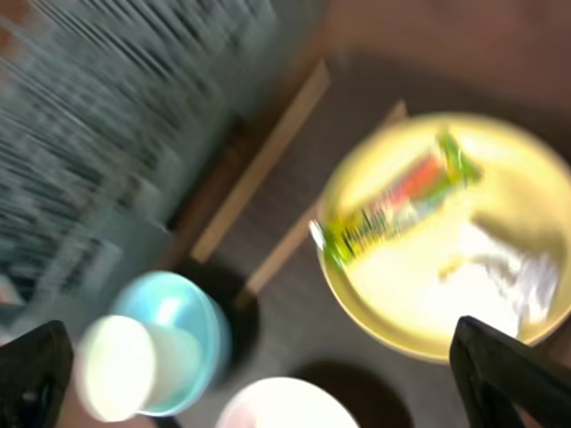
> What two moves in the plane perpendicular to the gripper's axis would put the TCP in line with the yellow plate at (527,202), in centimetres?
The gripper should go 20.0 cm right and 3.9 cm down.
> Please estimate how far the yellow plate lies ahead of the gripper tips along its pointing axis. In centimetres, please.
18.9 cm.
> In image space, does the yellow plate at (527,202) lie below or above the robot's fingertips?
In the 2D image, the yellow plate at (527,202) is above the robot's fingertips.
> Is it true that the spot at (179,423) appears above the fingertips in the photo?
No.
